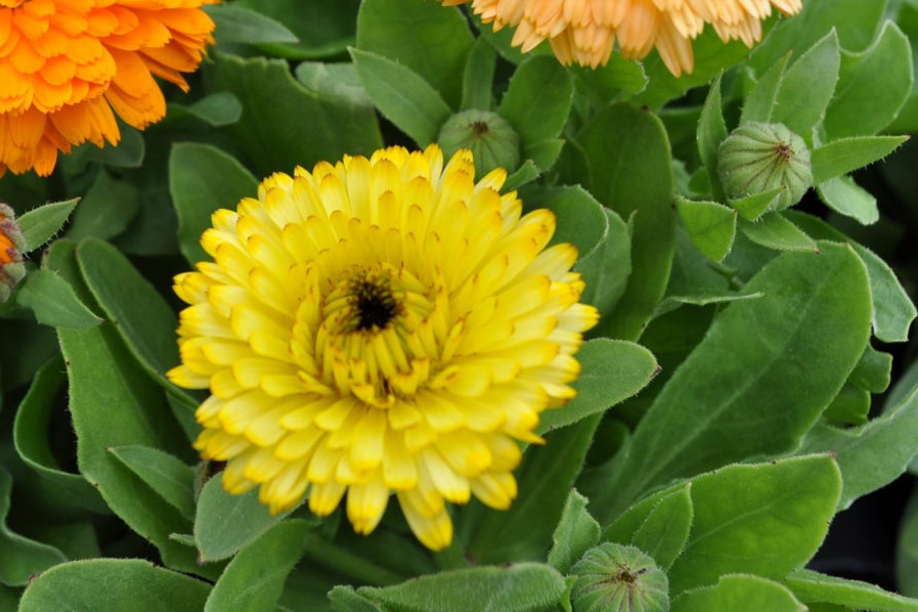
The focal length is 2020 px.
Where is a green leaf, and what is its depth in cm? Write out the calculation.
Location: (752, 374)
Edges: (599, 519), (865, 270)
Size in the image = sqrt((865 - 599)**2 + (519 - 270)**2) = 364 px
True size ~ 5.7 cm
Depth = focal length * true size / size in the image = 2020 * 5.7 / 364 = 31.6 cm
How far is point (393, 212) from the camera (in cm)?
27.7
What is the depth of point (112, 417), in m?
0.311
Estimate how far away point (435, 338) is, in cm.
27.1
